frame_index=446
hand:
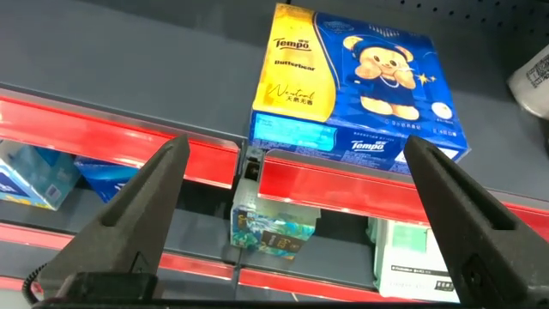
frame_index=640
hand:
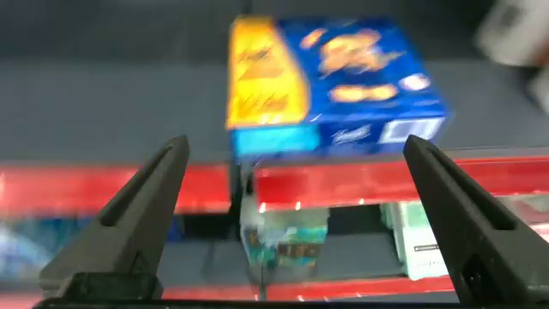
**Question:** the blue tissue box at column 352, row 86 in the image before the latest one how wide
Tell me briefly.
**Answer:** 0.155 metres or so.

